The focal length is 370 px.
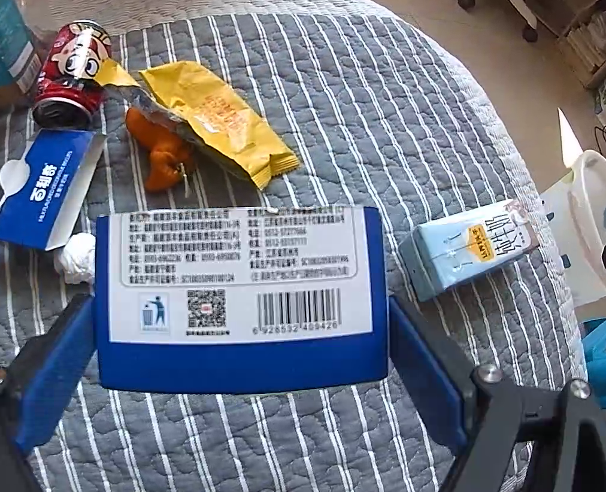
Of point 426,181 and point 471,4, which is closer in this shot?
point 426,181

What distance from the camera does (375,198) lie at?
283 millimetres

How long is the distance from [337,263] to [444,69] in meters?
0.352

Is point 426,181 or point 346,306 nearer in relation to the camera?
point 346,306

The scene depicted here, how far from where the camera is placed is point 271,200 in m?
0.264

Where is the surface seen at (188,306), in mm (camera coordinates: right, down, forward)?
(-33, 18, 102)

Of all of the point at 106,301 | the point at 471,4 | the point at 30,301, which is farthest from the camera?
the point at 471,4

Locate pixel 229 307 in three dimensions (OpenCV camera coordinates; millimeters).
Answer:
(-21, 18, 104)

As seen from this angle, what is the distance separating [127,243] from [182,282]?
21mm

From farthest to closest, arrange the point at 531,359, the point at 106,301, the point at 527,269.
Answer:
1. the point at 527,269
2. the point at 531,359
3. the point at 106,301

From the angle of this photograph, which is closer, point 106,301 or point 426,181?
point 106,301

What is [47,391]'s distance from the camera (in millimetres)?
70

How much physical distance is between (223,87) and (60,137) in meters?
0.129

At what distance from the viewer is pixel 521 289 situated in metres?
0.299

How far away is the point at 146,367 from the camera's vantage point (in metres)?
0.098

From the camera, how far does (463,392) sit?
7.7 cm

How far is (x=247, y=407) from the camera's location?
21.3 centimetres

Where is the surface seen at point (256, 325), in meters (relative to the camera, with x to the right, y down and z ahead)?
(-0.013, 0.023, 0.105)

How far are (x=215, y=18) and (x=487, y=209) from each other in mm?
293

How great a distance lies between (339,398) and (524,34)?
1.431 m

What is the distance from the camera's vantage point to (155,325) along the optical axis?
0.329ft

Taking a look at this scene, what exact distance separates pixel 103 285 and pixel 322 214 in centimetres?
7.0

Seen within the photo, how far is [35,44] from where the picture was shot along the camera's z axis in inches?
7.89
